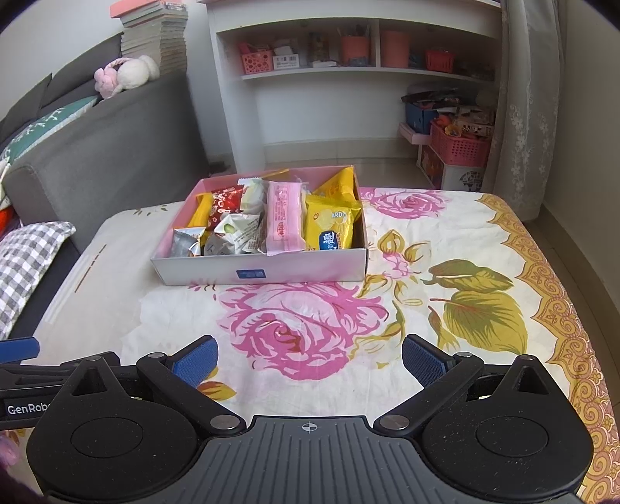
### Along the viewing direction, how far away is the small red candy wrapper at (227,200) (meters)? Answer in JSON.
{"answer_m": 0.357}

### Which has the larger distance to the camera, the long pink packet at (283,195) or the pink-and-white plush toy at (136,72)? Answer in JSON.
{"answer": "pink-and-white plush toy"}

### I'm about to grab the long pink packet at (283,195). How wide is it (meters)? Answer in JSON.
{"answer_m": 0.036}

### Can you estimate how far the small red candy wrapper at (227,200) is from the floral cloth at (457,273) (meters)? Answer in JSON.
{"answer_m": 0.301}

